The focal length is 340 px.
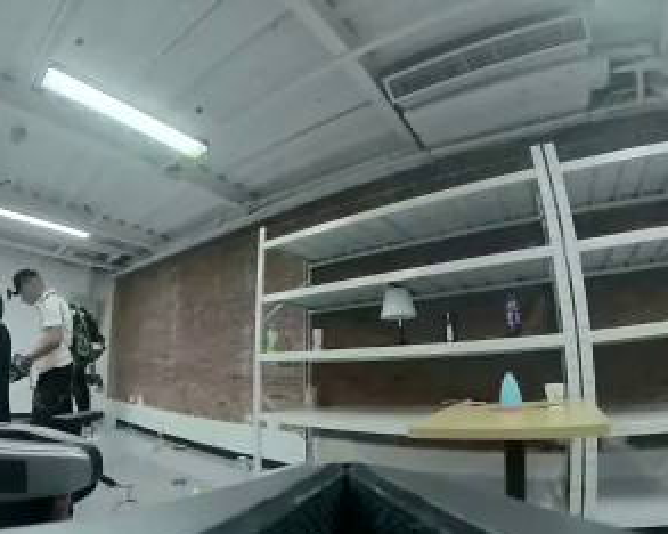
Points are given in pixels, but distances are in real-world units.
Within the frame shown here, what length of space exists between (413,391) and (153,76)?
9.440 feet

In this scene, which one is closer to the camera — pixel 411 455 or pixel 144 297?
pixel 411 455

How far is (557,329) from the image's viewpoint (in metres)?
1.86

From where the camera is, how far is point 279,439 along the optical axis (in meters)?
2.85

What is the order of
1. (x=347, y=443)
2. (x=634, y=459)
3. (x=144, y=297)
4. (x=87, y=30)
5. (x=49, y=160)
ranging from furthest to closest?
(x=144, y=297) → (x=49, y=160) → (x=347, y=443) → (x=87, y=30) → (x=634, y=459)

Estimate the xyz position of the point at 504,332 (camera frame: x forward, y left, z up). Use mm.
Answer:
(2053, -1107, -412)

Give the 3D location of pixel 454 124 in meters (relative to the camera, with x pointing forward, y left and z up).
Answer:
(2.260, -0.834, 1.009)

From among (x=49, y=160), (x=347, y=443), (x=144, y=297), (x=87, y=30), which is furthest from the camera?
(x=144, y=297)

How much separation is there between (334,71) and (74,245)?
15.471ft

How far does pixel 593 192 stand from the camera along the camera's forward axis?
170.5 cm

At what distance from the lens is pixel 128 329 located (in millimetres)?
5038

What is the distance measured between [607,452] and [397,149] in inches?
111.79

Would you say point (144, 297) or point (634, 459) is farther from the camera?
point (144, 297)

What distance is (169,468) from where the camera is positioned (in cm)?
262.8

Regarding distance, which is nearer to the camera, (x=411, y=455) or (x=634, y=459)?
(x=634, y=459)

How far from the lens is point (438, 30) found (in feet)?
6.15

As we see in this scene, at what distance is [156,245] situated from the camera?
15.923 ft

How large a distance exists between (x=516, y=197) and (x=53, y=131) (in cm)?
369.0

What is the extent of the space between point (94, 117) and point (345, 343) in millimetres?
2824

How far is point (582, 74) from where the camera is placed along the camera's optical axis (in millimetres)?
1661

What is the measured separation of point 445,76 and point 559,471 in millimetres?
2468

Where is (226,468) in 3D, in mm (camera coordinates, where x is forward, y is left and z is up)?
(2722, 976, -1784)

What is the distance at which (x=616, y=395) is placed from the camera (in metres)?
1.57
